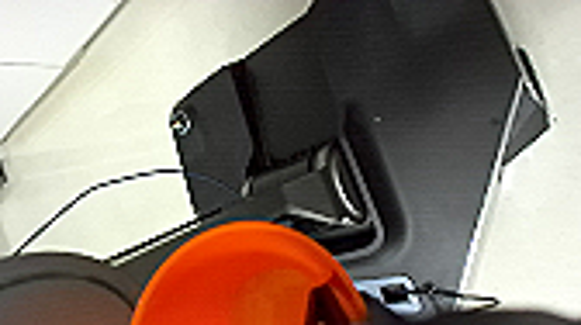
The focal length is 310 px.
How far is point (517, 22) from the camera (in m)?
0.592
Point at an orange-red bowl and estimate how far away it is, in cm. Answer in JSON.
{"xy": [250, 278], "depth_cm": 17.3}
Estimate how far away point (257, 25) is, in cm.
88.7
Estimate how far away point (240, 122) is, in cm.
62.6
